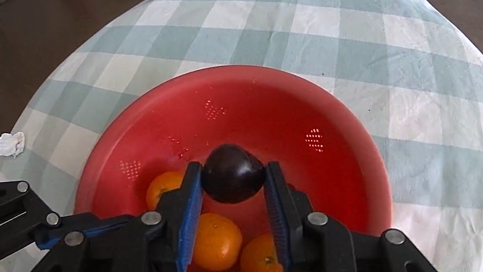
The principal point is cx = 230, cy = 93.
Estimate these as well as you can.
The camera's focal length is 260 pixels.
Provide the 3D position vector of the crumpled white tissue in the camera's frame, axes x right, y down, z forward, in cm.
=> (-29.5, 5.4, 25.1)
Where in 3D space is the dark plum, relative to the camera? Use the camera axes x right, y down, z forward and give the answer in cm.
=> (0.1, 3.2, 10.6)
